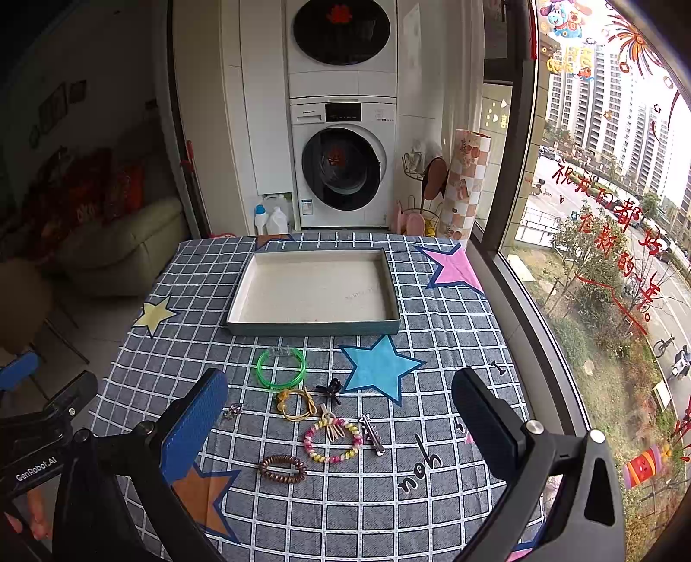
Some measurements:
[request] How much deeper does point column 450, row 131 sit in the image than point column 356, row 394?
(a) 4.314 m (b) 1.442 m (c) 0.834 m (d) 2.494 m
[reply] c
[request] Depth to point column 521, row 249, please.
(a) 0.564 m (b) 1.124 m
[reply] b
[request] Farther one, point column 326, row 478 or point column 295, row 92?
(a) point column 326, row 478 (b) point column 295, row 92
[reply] b
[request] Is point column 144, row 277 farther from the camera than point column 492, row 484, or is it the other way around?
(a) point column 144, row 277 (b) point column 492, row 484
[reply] a
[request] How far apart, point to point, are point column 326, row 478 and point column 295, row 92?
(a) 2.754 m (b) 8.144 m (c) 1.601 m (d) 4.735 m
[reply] c
